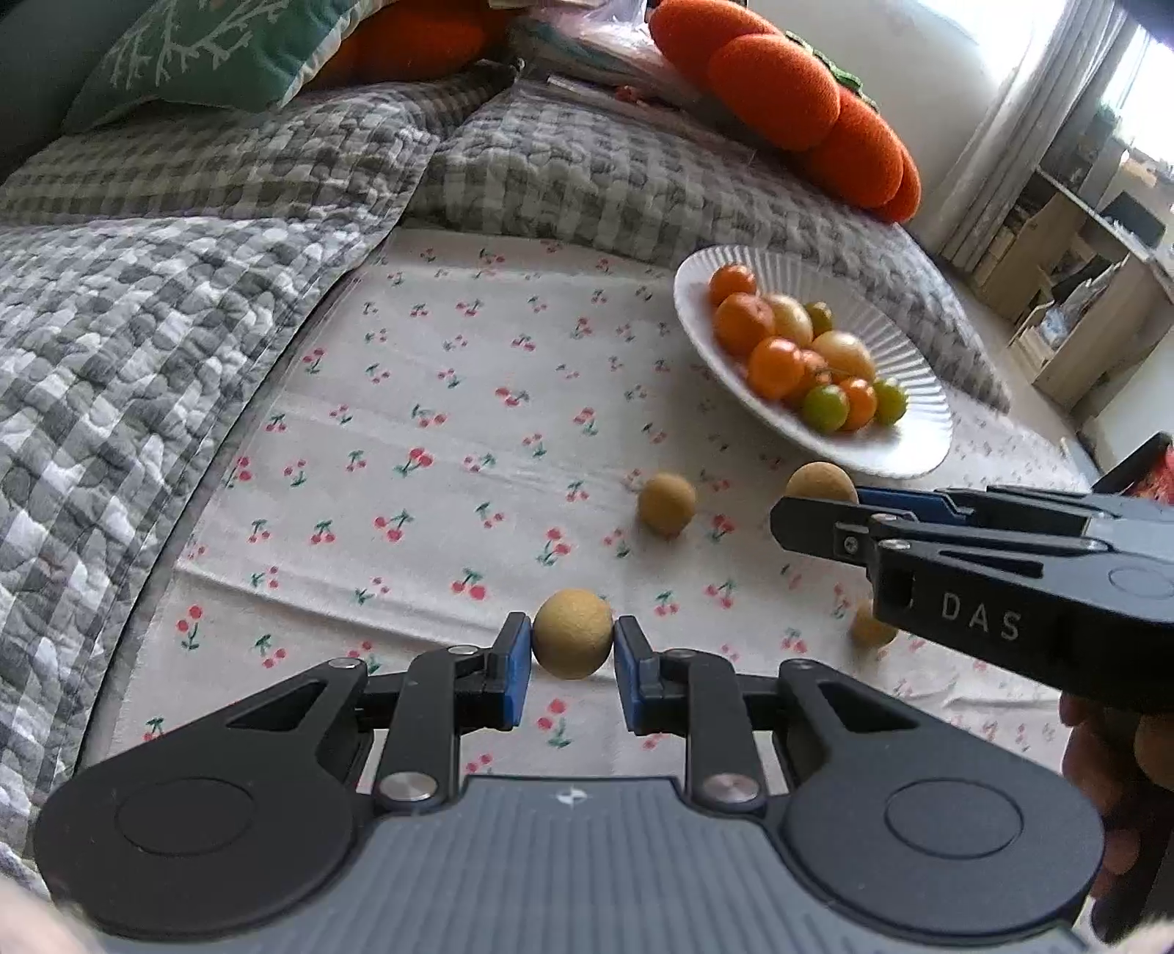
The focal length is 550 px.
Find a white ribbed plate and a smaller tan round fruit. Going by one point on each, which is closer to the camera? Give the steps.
White ribbed plate: pixel (907, 448), depth ~ 29.1 cm
Smaller tan round fruit: pixel (572, 624), depth ~ 13.9 cm
Depths: 13.9 < 29.1
Closer: smaller tan round fruit
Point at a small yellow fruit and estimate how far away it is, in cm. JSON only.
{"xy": [821, 481], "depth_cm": 17.2}
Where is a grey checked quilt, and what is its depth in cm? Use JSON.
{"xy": [169, 253], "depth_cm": 21.4}
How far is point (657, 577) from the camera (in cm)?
24.3
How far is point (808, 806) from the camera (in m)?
0.054
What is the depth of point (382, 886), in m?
0.044
